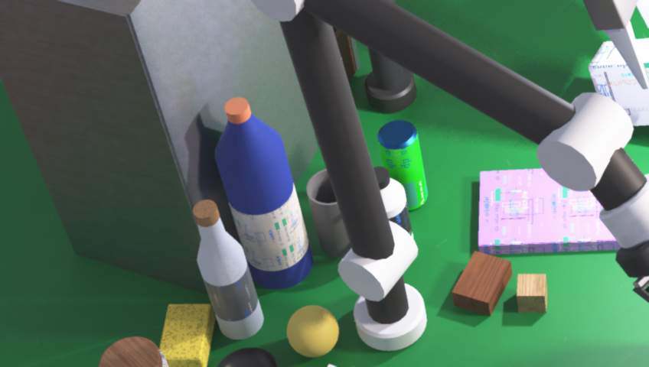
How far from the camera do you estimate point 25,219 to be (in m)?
2.45

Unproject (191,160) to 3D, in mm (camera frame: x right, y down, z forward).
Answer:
(-166, -28, 2119)

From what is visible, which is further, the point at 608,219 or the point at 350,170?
the point at 350,170

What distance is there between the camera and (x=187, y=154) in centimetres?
210.6

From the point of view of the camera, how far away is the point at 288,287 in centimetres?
228.5

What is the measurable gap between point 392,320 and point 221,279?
224 mm

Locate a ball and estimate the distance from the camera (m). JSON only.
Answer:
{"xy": [312, 331], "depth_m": 2.155}

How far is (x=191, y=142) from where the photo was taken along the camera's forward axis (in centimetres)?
210.7

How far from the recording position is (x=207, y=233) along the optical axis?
210.3cm

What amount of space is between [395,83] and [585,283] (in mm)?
433

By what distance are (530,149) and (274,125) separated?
14.46 inches

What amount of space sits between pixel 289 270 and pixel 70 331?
1.018ft

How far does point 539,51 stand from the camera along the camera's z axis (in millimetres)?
2508

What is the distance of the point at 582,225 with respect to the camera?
2.25 m

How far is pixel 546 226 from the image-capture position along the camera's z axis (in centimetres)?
225.9

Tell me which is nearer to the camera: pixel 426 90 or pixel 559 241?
pixel 559 241

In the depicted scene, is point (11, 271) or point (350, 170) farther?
point (11, 271)

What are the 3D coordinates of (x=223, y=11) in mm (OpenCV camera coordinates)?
(-125, -212, 2099)

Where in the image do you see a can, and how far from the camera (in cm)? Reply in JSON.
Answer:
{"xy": [404, 160], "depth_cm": 226.1}
